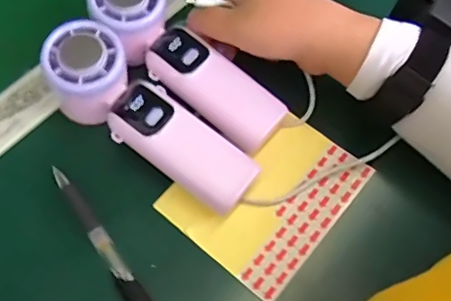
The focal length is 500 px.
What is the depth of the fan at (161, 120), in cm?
33.6
